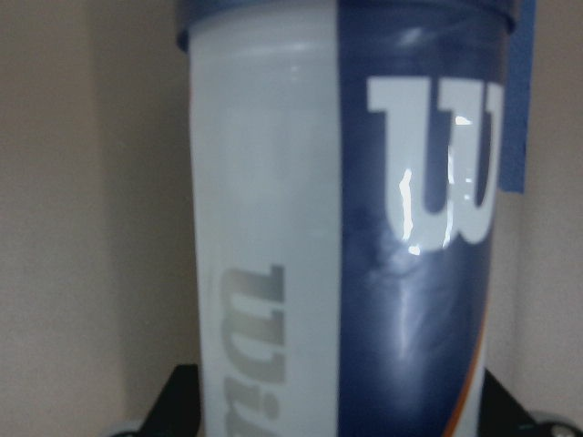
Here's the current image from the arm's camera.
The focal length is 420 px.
Judging by eye, the surface at <153, 366> is 15.6cm from the camera.
The distance from the camera to the surface at <6, 299> comes out to 14.9cm.
The z-distance from the camera to the surface at <143, 368> is 15.6cm.
Of the surface at <12, 110> and the surface at <439, 83>, the more remote from the camera is the surface at <12, 110>.
Seen from the camera, the surface at <135, 281> lies at a depth of 15.0cm.
In camera coordinates, the surface at <107, 246> has a depth of 14.8cm.
The surface at <153, 366> lies at a distance from the surface at <439, 83> of about 13.7cm.
